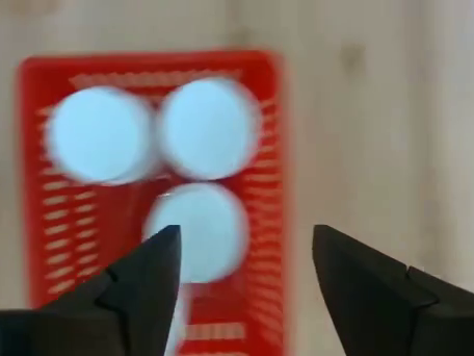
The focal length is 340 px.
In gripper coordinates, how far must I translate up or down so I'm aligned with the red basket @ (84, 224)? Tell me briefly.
The gripper should go 2.7cm down.
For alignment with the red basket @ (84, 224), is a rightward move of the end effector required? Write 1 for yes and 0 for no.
0
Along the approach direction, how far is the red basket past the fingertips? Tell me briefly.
About 6.3cm along the axis.
